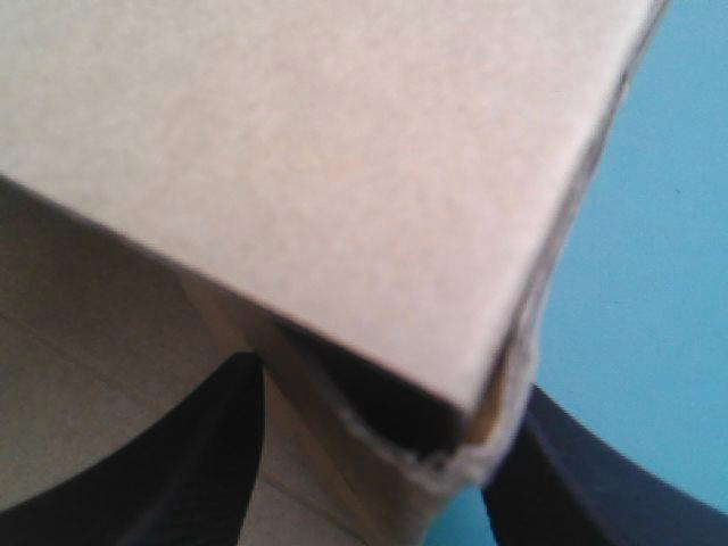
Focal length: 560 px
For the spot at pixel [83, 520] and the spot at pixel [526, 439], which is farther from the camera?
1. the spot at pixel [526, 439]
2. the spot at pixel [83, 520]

1. the spot at pixel [526, 439]

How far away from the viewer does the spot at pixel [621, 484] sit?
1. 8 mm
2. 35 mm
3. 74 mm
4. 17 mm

3. 74 mm

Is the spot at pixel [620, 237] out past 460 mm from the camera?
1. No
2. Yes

1. No

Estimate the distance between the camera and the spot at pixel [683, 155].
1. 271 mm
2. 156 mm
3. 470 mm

1. 271 mm

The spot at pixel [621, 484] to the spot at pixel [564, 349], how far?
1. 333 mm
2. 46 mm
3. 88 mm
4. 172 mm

4. 172 mm

